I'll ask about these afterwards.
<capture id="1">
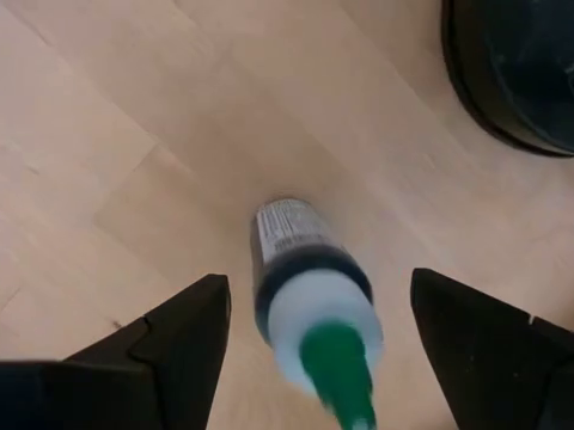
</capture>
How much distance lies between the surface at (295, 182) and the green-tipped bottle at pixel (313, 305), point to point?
My estimate is 9.7 cm.
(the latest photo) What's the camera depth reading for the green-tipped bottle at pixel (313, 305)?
Estimated at 9.3 cm.
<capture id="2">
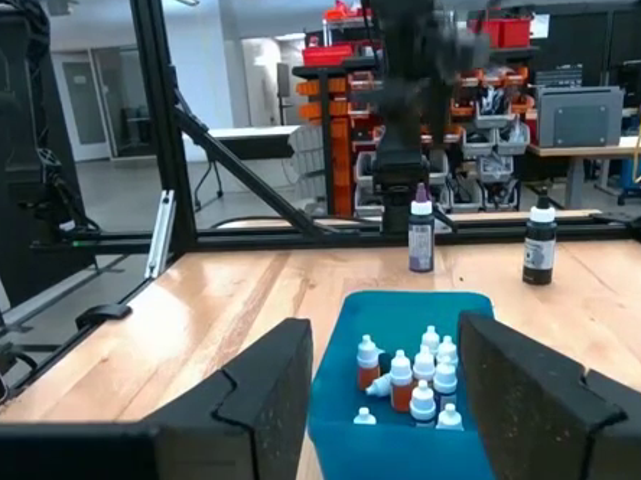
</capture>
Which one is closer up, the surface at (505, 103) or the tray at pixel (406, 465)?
The tray at pixel (406, 465) is closest.
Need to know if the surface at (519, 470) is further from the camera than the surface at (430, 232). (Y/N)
N.
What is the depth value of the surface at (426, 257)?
Its depth is about 66.2 cm.
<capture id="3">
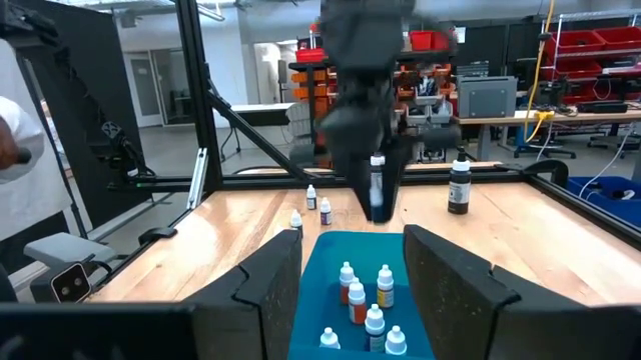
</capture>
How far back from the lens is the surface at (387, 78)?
Roughly 25.6 cm from the viewpoint.
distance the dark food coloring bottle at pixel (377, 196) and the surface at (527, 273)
24.2 cm or so.
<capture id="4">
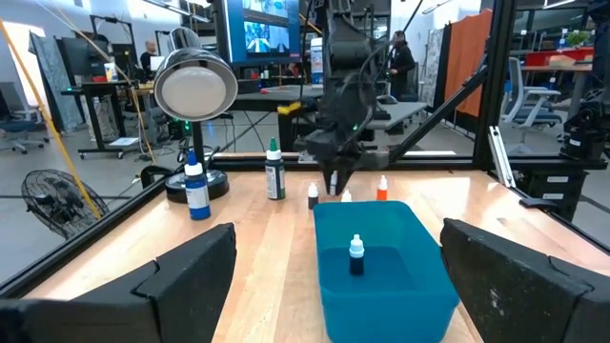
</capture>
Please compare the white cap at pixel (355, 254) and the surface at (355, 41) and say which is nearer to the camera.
Closer: the white cap at pixel (355, 254)
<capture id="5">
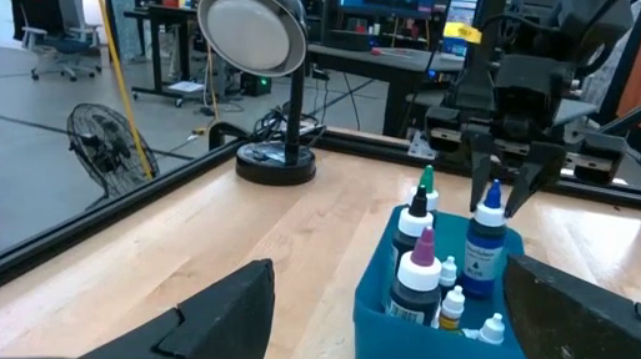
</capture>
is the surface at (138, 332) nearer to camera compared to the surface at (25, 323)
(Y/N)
Y.
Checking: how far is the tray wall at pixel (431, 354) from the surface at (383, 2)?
That's roughly 131.1 cm.
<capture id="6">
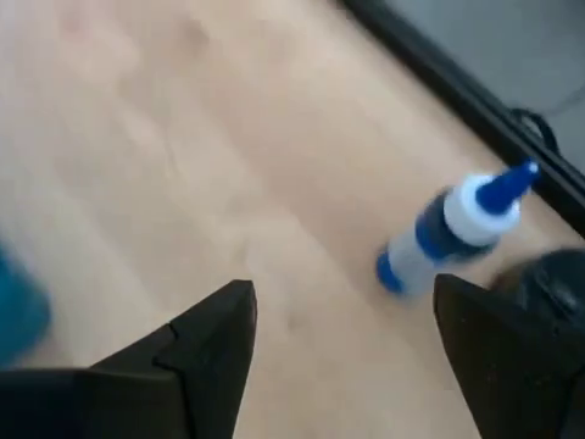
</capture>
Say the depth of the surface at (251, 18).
Somewhere near 32.5 cm.
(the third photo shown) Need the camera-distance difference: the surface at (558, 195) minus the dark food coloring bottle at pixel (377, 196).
The surface at (558, 195) sits 30.5 cm further back.
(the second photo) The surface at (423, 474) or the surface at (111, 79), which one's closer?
It looks like the surface at (423, 474) is nearer.
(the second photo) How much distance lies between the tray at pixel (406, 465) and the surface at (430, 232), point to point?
My estimate is 42.0 cm.
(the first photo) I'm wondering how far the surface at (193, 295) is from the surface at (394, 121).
Around 13.5 cm, point to point.
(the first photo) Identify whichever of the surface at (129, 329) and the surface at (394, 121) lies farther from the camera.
That would be the surface at (394, 121).
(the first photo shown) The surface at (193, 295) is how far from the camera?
Somewhere near 8.4 cm.
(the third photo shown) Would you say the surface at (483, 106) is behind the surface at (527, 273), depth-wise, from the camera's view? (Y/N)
Y.
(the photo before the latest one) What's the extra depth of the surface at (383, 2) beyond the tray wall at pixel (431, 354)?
Just about 109.3 cm.
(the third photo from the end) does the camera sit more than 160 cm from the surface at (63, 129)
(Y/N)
Y.
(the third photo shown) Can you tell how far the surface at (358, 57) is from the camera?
24.3 cm from the camera.
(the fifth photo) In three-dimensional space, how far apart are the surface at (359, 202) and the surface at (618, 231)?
It comes to 39.1 cm.
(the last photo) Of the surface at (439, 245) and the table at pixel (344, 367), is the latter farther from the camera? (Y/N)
Y.
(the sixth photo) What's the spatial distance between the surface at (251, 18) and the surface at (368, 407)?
That's roughly 29.9 cm.
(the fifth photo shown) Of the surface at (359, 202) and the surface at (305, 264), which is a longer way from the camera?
The surface at (359, 202) lies farther out.
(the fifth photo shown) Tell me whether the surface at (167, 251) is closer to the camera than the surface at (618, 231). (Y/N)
Y.
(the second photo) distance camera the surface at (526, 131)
Depth: 254.2 cm.
